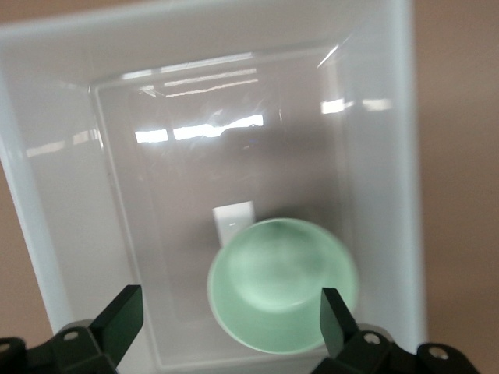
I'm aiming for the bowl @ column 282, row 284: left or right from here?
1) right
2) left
1)
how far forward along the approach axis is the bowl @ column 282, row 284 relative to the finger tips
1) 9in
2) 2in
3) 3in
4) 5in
4)
